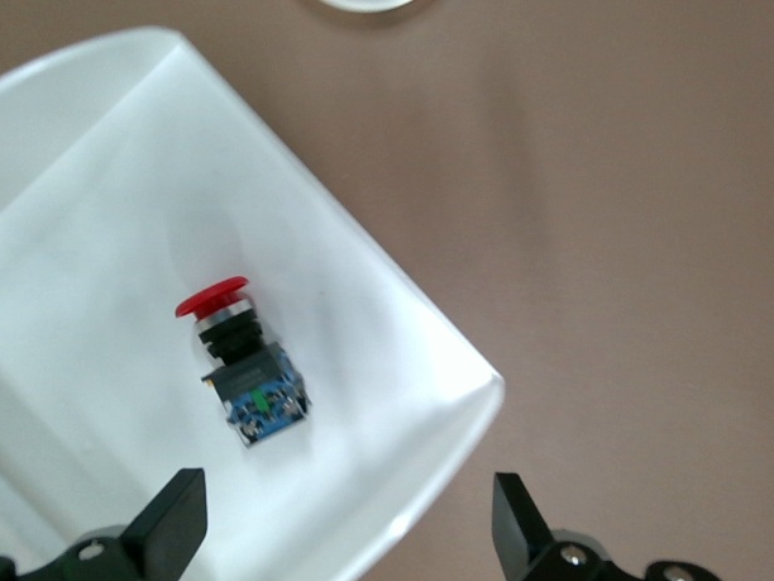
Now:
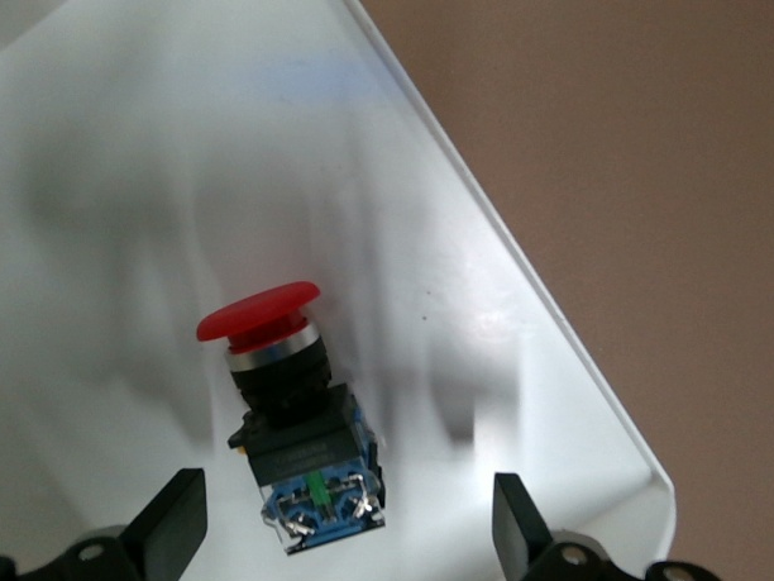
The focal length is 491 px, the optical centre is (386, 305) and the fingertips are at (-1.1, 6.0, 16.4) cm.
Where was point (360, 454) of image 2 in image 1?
[282, 373]
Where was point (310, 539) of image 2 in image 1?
[260, 435]
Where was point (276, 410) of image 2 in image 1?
[227, 353]
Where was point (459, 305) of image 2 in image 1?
[344, 283]
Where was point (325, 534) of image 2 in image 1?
[270, 431]
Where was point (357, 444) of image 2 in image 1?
[280, 368]
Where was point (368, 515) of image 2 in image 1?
[294, 415]
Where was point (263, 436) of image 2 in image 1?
[221, 370]
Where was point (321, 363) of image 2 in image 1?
[253, 322]
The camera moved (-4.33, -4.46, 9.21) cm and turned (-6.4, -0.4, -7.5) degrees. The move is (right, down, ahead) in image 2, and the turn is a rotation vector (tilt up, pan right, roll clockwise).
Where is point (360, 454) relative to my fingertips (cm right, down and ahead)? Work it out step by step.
Match in image 1: (282, 373)
Lens distortion: small
Without the rotation = (282, 373) rotated by (6.4, 0.4, 7.5) degrees = (282, 304)
Shift in y = 304 - 454 = -150 px
Pixels from centre = 304 - 305 = -1 px
Depth = (focal length * move down - pixels from centre * move ahead) / shift = (491 * (-4.46) - (-1) * 9.21) / (-150) = (-2189.86 - (-9.21)) / (-150) = -2180.65 / (-150) = 14.5 cm
Right of the camera = (x - centre x) * depth / focal length = (360 - 386) * 14.5 / 491 = -0.8 cm
Down from the camera = (y - centre y) * depth / focal length = (454 - 305) * 14.5 / 491 = 4.4 cm
Offset = (right, down, depth) - fingertips = (-0.8, 4.4, 14.5) - (-1.1, 6.0, 16.4) = (0.3, -1.6, -1.9) cm
Between the fingers? maybe
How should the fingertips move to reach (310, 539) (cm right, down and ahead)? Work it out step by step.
Match in image 1: (260, 435)
Lens distortion: small
Without the rotation = (260, 435) rotated by (6.4, 0.4, 7.5) degrees = (254, 361)
Shift in y = 361 - 539 = -178 px
Pixels from centre = 361 - 305 = 56 px
Depth = (focal length * move down - pixels from centre * move ahead) / shift = (491 * (-4.46) - 56 * 9.21) / (-178) = (-2189.86 - 515.76) / (-178) = -2705.62 / (-178) = 15.2 cm
Right of the camera = (x - centre x) * depth / focal length = (310 - 386) * 15.2 / 491 = -2.4 cm
Down from the camera = (y - centre y) * depth / focal length = (539 - 305) * 15.2 / 491 = 7.2 cm
Offset = (right, down, depth) - fingertips = (-2.4, 7.2, 15.2) - (-1.1, 6.0, 16.4) = (-1.3, 1.2, -1.2) cm
Between the fingers? maybe
